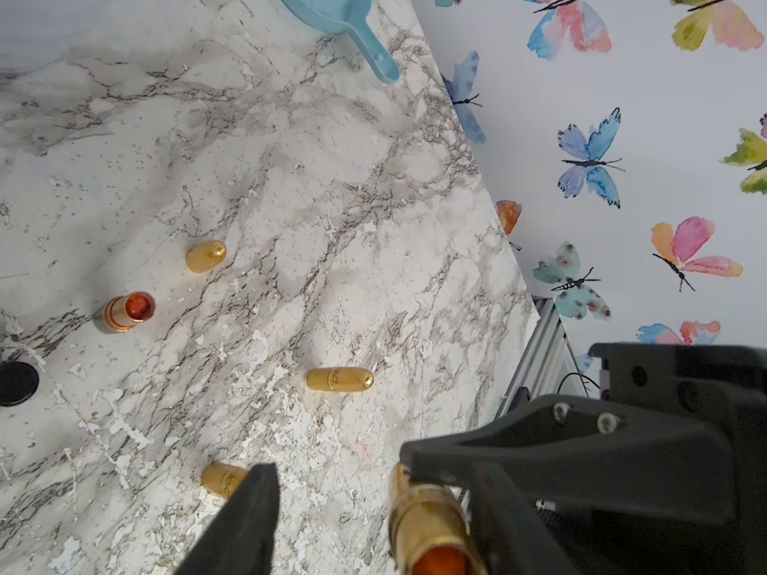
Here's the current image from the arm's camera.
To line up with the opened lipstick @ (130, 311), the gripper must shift left.
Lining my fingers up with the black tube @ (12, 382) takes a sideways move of 173 mm to the left.
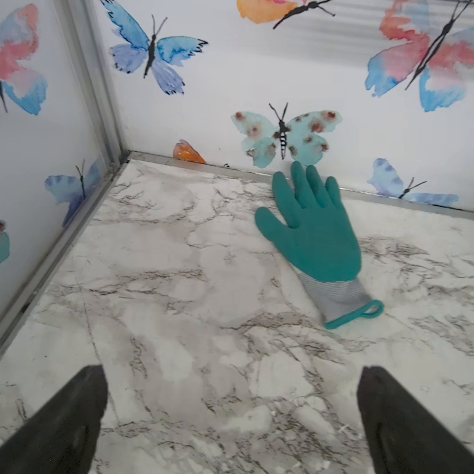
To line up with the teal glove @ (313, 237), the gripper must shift right.
